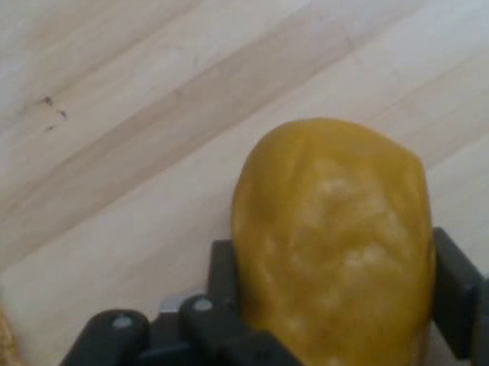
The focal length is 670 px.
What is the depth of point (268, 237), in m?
0.17
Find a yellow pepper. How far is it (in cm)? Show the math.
Location: (332, 229)
Edges: (236, 247), (433, 247)
Apparent span = 433 − 236 = 197 px
Physical span ≈ 4.8 cm
Depth = focal length × physical span / apparent span = 670 × 4.8 / 197 = 16.3 cm
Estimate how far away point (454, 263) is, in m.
0.16
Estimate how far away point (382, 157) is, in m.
0.17
